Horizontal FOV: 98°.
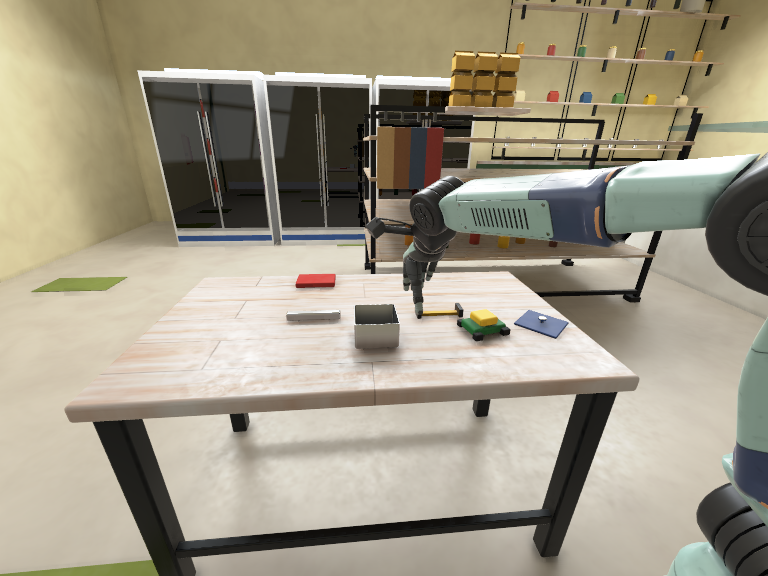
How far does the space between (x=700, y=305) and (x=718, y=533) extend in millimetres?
3859

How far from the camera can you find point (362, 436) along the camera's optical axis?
170.7cm

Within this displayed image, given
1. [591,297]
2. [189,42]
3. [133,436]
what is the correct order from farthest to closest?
[189,42] → [591,297] → [133,436]

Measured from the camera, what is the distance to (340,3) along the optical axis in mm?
5150

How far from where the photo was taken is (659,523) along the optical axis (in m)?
1.333

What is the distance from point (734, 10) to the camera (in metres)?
5.294

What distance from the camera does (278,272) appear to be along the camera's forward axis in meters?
3.832

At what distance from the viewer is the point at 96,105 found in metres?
4.827

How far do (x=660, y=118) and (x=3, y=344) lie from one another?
9.492m

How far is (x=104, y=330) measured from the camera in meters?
2.616

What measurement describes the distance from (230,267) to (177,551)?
10.938ft

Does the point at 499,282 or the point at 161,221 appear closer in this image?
the point at 499,282

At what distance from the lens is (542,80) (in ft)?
19.135

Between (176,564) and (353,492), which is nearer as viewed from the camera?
(176,564)

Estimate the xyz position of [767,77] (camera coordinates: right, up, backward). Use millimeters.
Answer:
(5594, 3071, -4898)

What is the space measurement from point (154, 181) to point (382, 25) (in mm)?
4639

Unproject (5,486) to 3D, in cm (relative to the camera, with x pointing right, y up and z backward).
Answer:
(-161.8, -84.8, -143.5)

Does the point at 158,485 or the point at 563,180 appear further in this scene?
the point at 158,485

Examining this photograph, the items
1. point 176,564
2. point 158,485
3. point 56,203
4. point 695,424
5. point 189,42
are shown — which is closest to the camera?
point 158,485

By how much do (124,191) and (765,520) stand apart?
23.000 ft

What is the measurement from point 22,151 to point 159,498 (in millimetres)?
4842

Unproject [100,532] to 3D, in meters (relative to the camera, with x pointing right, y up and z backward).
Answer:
(-1.075, -0.927, -1.273)

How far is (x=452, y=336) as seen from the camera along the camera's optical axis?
104.7 cm
